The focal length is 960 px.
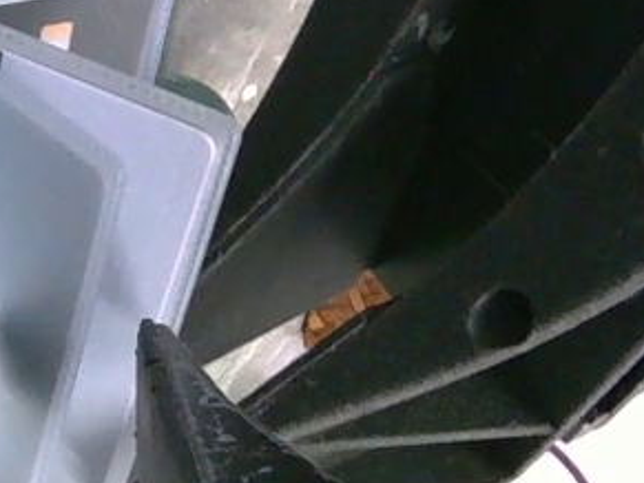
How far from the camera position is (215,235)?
0.165 metres

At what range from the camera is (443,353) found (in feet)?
0.481

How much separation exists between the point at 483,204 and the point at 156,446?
0.304 feet

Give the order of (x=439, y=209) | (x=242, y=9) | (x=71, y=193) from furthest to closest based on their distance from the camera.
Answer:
1. (x=242, y=9)
2. (x=439, y=209)
3. (x=71, y=193)

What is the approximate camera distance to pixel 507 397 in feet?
0.575

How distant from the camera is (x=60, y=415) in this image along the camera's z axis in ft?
0.472

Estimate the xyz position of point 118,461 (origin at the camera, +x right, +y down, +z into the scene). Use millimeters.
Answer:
(-34, 37, 158)

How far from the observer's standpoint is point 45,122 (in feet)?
0.432

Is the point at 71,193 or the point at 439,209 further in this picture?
the point at 439,209

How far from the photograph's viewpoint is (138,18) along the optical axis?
0.206 m

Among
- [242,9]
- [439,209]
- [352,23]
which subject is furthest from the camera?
[242,9]

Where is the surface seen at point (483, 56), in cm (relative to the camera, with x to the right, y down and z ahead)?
(2.5, -3.0, 16.5)

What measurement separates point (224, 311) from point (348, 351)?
0.120ft

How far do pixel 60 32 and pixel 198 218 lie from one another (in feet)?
0.203

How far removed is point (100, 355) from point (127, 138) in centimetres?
3.7

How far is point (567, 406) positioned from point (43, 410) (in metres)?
0.087

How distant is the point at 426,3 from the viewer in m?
0.150

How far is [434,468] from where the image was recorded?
0.614ft

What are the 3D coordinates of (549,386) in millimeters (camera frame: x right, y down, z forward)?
(37, 24, 173)

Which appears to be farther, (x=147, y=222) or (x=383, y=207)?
(x=383, y=207)

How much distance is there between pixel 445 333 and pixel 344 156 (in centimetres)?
3.7

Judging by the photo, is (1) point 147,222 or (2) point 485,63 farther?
(2) point 485,63

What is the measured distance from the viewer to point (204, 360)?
0.191m
